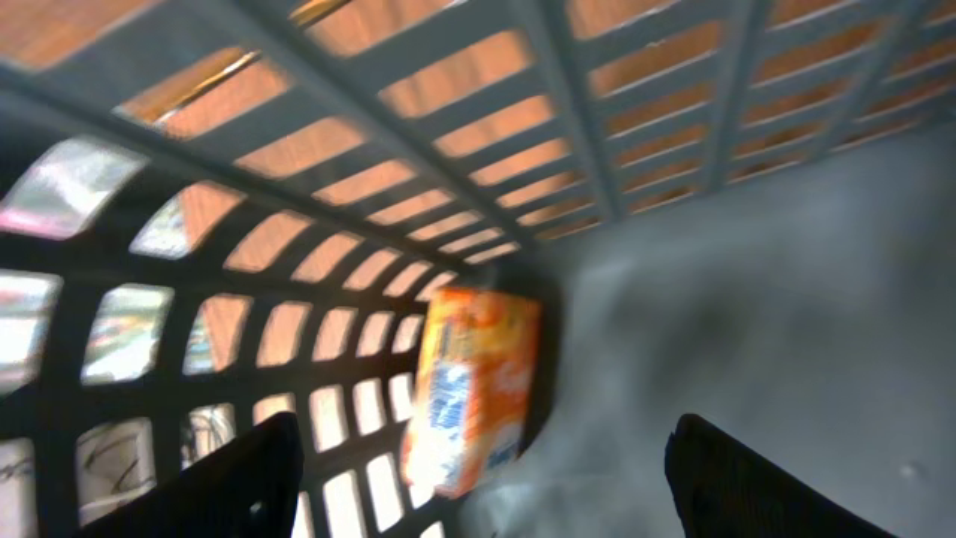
Along the approach direction, how far must the gripper still advance to reach the small orange packet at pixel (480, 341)?
Answer: Around 7.9 cm forward.
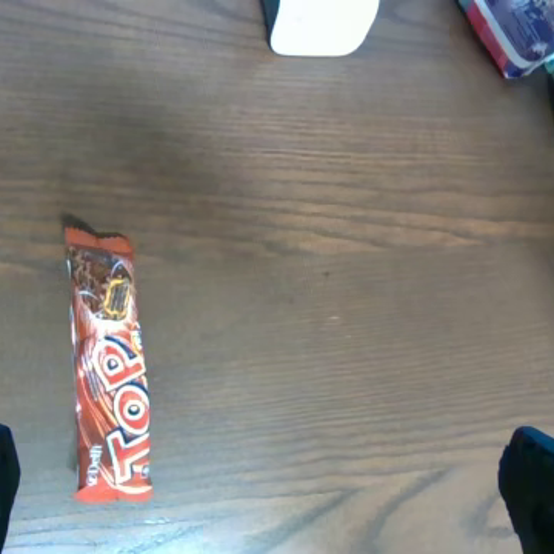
Along the approach direction, how far must the gripper still advance to reach the red candy bar?
Answer: Around 19.2 cm forward.
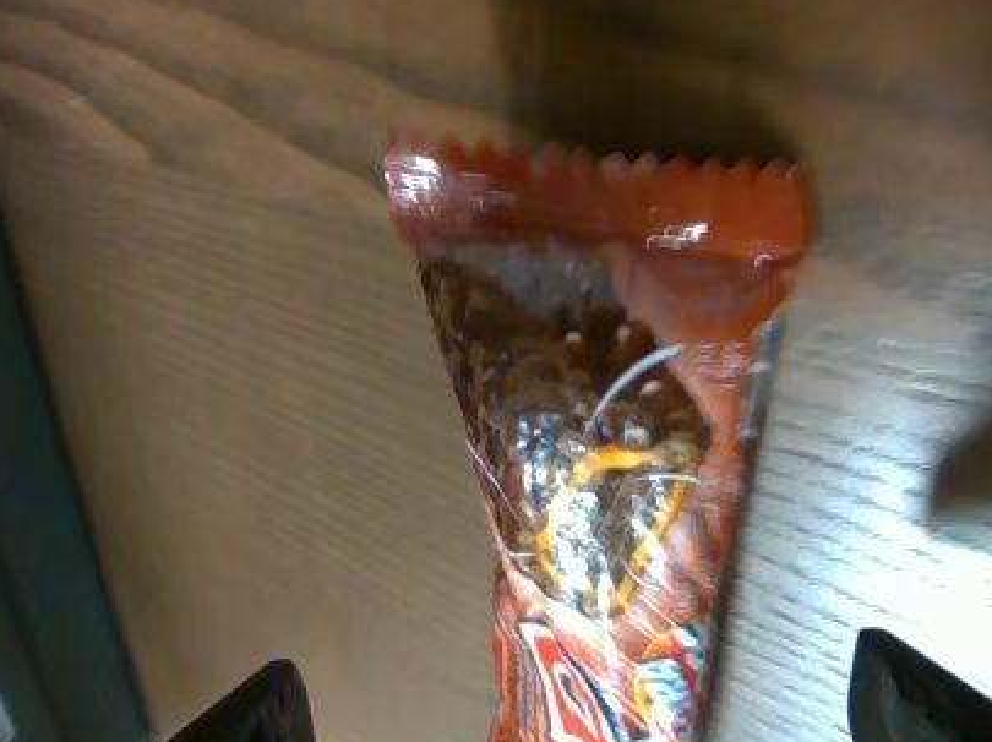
Along the approach direction, how far must the gripper still advance to reach the small orange packet?
Answer: Around 2.4 cm forward.
